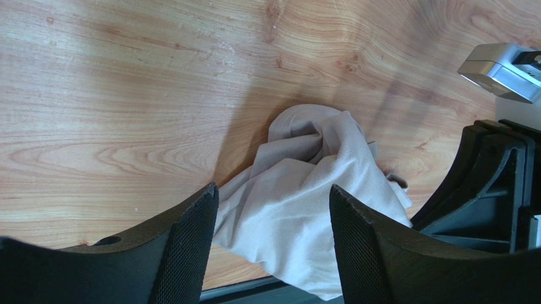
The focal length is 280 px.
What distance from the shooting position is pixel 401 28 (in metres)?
0.26

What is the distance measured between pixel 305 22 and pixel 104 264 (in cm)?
20.7

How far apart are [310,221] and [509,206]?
140mm

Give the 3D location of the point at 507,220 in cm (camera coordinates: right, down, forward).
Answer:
(16.5, 4.7, 19.2)

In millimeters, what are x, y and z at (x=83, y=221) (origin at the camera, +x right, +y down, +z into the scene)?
(-143, 50, 203)

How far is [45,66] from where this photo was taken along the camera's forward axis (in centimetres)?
15.0

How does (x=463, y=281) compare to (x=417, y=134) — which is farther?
(x=417, y=134)

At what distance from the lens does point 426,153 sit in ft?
1.28

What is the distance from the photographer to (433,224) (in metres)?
0.21

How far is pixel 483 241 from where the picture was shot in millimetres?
208

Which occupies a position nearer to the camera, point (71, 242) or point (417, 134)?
point (71, 242)

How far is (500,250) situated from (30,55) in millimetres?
331

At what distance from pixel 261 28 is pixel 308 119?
80 millimetres

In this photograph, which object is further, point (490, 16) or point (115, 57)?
point (490, 16)

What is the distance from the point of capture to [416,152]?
37.5 centimetres

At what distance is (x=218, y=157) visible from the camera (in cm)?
23.2

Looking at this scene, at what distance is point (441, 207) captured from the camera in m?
0.21

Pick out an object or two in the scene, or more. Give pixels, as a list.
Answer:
- beige t-shirt (305, 196)
